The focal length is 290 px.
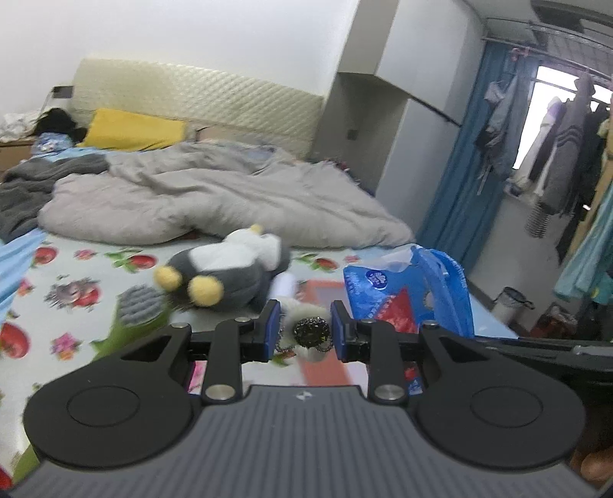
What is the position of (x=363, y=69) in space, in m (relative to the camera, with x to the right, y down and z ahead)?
(0.392, -1.160, 1.681)

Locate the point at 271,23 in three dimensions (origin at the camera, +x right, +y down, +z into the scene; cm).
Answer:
(-24.1, -155.0, 160.7)

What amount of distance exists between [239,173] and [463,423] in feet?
3.401

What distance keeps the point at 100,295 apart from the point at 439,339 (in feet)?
1.861

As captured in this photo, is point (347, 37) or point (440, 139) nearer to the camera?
point (347, 37)

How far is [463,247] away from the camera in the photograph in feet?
7.319

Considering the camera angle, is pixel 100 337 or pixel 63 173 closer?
pixel 100 337

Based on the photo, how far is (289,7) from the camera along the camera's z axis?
1582 millimetres

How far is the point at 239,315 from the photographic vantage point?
536 millimetres

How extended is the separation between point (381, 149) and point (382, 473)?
2230mm

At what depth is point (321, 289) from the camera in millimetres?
512

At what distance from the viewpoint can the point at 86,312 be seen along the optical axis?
1.283 feet

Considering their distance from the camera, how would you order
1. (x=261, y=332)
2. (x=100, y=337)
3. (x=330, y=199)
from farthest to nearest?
(x=330, y=199), (x=100, y=337), (x=261, y=332)

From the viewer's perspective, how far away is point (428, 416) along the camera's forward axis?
0.159 feet

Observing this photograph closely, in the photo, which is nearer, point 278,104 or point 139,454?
point 139,454

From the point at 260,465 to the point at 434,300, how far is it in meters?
0.184

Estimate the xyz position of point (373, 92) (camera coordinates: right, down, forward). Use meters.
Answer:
(0.558, -1.211, 2.093)

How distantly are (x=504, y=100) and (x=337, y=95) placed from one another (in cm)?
128.3

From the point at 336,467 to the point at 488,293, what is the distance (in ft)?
8.699

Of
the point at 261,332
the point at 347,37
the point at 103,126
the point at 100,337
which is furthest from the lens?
the point at 347,37

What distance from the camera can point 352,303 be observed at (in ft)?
0.709

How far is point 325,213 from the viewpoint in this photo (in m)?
0.943

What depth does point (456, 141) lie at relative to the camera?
86.71 inches
